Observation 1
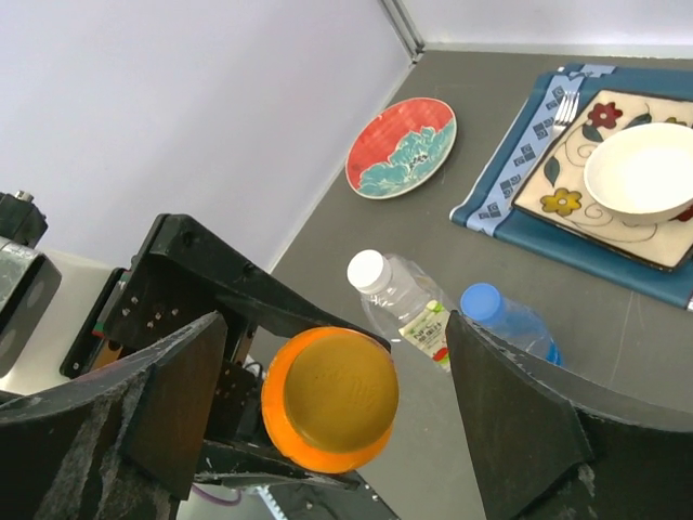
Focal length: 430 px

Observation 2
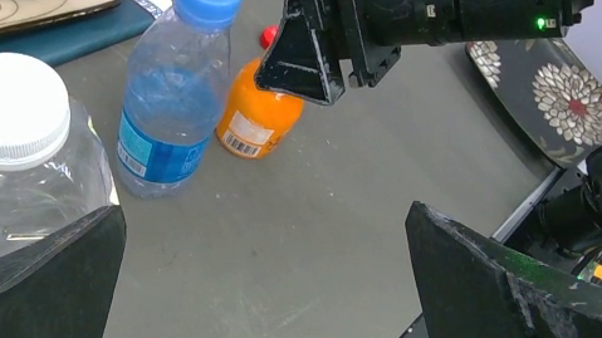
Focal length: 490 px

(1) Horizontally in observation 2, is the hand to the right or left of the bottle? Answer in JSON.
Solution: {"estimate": "right"}
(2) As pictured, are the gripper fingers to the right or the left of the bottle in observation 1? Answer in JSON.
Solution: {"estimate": "left"}
